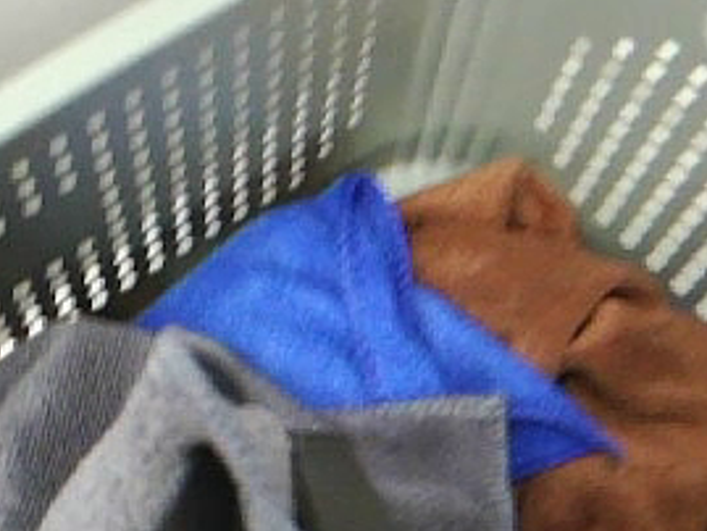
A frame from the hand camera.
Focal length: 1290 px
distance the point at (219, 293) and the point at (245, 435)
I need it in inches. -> 9.1 in
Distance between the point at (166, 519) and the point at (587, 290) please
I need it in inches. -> 10.4 in
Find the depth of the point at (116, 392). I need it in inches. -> 12.3 in
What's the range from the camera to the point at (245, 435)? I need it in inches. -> 4.6 in
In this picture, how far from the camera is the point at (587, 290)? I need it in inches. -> 13.8 in
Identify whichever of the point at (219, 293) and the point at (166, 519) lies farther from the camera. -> the point at (219, 293)
